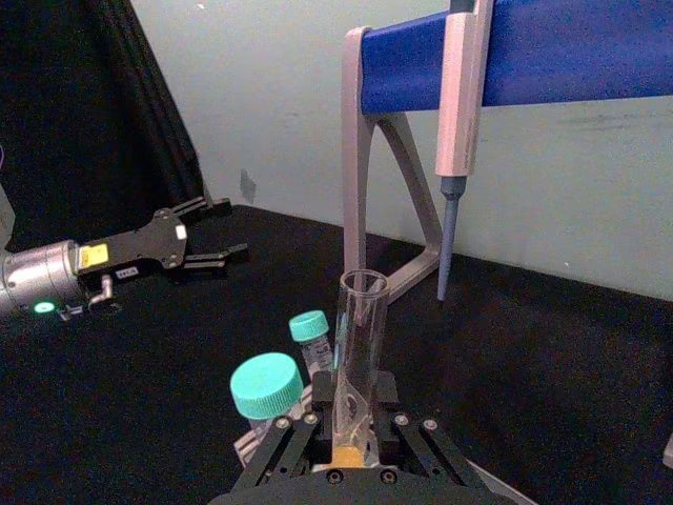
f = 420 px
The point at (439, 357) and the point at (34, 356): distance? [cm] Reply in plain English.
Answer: Roughly 49.0 centimetres.
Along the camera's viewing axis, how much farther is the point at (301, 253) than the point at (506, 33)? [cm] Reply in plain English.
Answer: 35.7 centimetres behind.
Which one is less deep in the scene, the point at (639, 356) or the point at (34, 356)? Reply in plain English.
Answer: The point at (639, 356) is the nearer one.
